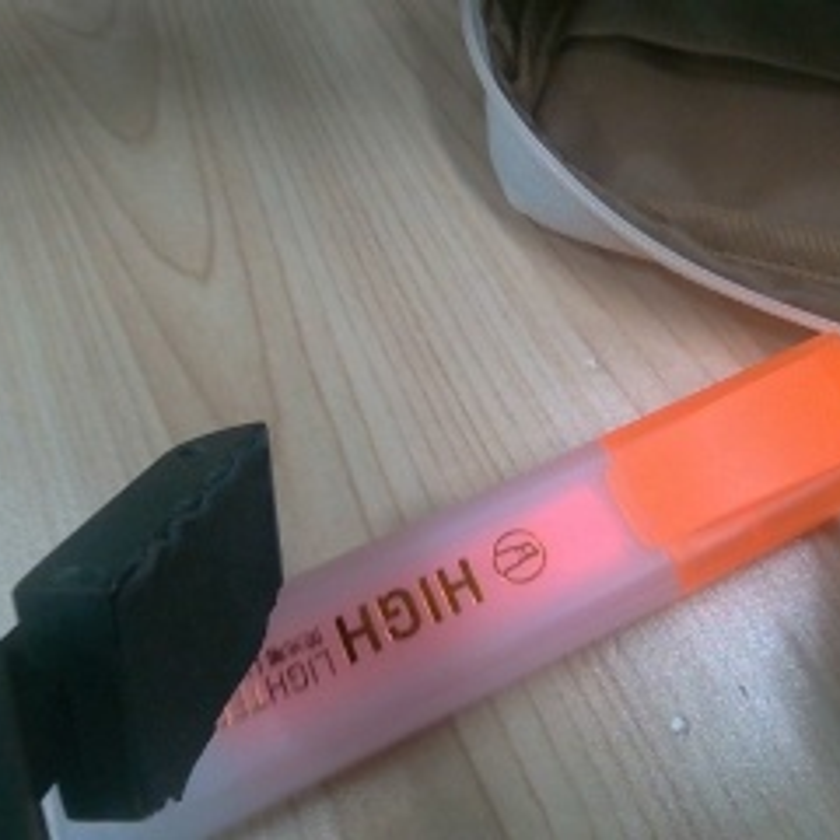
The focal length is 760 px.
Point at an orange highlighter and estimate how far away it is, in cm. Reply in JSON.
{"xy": [442, 610], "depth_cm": 9.5}
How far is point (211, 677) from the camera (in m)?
0.072
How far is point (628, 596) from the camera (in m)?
0.098
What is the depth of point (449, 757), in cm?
10.0
